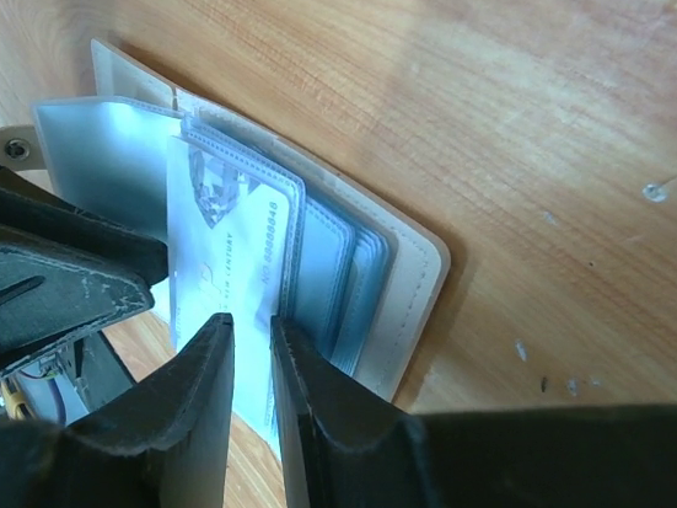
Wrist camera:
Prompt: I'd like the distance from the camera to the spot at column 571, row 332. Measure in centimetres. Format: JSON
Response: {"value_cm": 10.4}

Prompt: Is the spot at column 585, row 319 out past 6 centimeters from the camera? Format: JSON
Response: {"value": true}

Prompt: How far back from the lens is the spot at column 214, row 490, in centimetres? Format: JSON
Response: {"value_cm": 9.6}

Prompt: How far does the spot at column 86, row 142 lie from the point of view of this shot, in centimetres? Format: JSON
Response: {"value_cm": 17.4}

